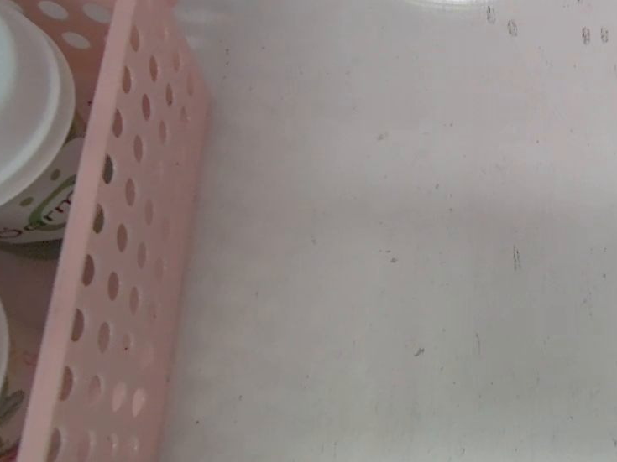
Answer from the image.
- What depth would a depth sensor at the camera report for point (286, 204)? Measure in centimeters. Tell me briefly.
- Depth: 26.5 cm.
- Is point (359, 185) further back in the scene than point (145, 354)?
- yes
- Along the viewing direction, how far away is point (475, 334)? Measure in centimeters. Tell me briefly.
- I'd estimate 23.3 cm.
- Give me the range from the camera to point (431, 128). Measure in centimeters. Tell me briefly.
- Point (431, 128) sits about 26.9 cm away.
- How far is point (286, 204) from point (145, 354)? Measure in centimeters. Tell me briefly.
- It's about 8.1 cm.
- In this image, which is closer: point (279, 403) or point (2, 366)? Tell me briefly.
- Pretty sure it's point (2, 366).
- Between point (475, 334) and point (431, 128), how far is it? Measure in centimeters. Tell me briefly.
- It comes to 9.6 cm.
